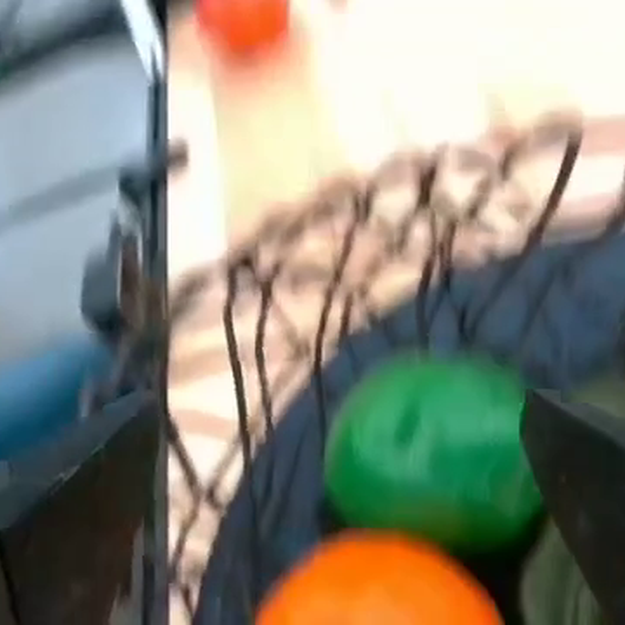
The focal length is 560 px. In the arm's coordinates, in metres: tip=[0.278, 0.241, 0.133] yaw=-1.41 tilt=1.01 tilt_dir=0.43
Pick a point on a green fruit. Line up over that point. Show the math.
Green fruit: at (433, 447)
Spot straight below the gripper: (415, 507)
Error right in the image ≈ 0.008 m
Error up in the image ≈ 0.016 m
Image right, in the arm's axes = (cos(yaw), sin(yaw)) = (cos(-1.41), sin(-1.41)) = (0.160, -0.987)
Image up, in the arm's axes = (-sin(yaw), cos(yaw)) = (0.987, 0.160)
Move = error right · image right + error up · image up = 0.008 · (0.160, -0.987) + 0.016 · (0.987, 0.160) = (0.017, -0.005) m
New position = tip + move = (0.278, 0.241) + (0.017, -0.005) = (0.295, 0.236) m
Distance to move = √(0.017² + (-0.005)²) = 0.018 m
Lined up already (within 0.02 m)? 0.018 < 0.02, so yes
